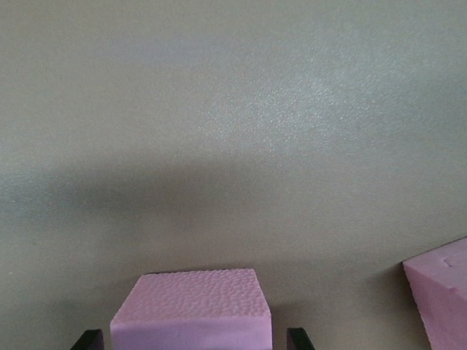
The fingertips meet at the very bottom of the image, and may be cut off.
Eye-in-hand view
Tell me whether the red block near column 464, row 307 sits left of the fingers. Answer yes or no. no
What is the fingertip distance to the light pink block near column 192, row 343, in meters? The gap is 0.039 meters.
